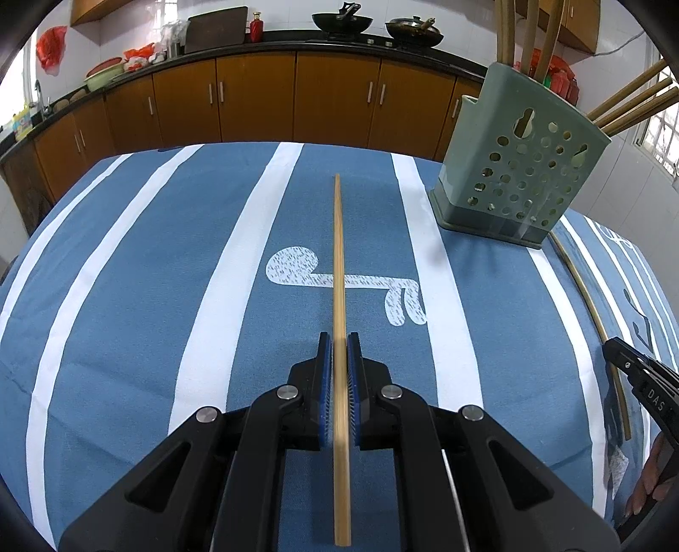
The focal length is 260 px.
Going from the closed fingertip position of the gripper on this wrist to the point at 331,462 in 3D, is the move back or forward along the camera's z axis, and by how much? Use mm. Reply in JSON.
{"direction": "back", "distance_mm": 37}

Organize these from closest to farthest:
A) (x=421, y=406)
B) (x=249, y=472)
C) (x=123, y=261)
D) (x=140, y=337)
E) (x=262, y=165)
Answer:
1. (x=249, y=472)
2. (x=421, y=406)
3. (x=140, y=337)
4. (x=123, y=261)
5. (x=262, y=165)

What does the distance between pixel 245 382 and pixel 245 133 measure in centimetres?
134.2

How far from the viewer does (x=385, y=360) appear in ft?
0.423

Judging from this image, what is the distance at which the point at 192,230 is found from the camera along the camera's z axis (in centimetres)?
17.5

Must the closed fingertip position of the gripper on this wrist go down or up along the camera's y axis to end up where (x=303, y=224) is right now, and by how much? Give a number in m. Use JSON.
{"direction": "up", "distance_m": 0.072}

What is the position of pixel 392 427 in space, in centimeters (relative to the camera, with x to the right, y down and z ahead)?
(1.5, 4.3, 6.4)

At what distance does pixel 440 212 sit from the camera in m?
0.213

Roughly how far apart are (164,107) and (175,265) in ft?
4.574

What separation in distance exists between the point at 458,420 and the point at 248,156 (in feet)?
0.948

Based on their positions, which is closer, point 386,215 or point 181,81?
point 386,215

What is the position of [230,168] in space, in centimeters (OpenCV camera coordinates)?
(-10.9, -10.9, 23.4)

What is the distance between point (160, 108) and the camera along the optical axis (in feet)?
2.995

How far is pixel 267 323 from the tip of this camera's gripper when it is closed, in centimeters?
3.9

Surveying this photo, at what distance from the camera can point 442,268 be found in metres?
0.177

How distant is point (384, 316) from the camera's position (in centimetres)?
14.7

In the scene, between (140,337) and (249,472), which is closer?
(249,472)

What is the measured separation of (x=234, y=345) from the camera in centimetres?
12.5

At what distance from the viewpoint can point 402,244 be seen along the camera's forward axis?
0.613 ft

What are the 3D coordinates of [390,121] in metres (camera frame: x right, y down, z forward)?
(0.254, -0.760, 1.115)

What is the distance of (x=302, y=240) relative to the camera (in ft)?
0.584

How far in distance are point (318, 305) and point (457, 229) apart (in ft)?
0.456

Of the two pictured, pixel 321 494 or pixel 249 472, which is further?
pixel 321 494

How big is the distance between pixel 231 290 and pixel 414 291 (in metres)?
0.112

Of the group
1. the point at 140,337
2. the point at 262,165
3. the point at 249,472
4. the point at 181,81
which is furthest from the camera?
the point at 181,81

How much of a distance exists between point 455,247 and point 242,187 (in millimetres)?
189

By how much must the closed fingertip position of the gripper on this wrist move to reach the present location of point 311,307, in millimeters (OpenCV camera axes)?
(-15, -17, 15)
